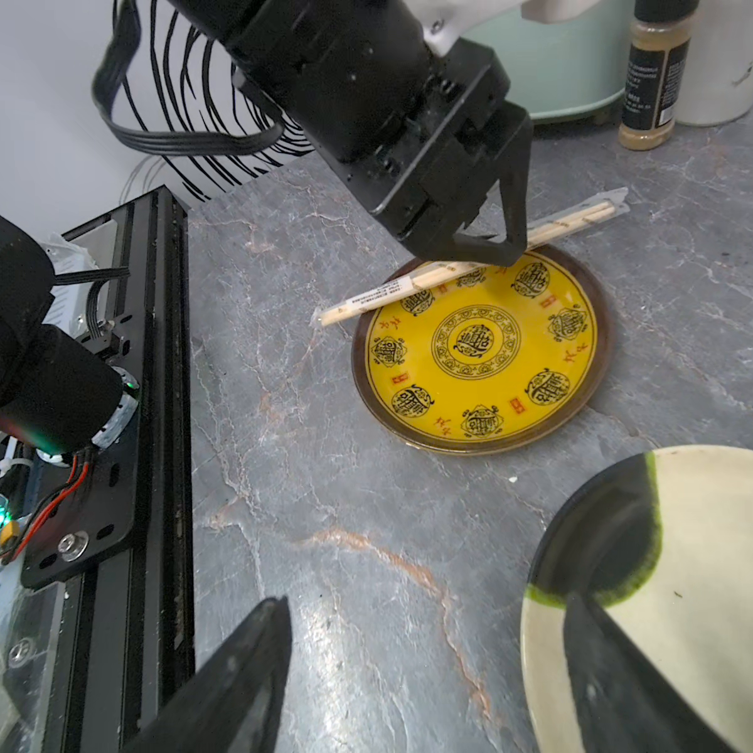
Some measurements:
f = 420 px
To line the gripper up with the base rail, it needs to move 17.7 cm to the left.
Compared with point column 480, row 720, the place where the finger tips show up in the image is higher.
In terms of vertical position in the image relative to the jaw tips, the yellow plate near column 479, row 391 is further up.
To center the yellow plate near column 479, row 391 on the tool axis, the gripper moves 2.9 cm to the right and 2.7 cm down.
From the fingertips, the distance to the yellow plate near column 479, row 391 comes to 15.2 cm.
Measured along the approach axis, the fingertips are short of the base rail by 17.5 cm.
